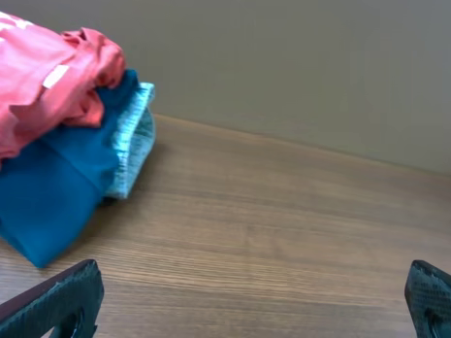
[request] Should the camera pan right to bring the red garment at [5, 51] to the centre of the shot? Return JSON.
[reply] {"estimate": "no"}
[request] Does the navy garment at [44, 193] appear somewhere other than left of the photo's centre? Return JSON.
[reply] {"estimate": "no"}
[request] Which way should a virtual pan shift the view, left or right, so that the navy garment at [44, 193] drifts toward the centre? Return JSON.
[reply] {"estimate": "left"}
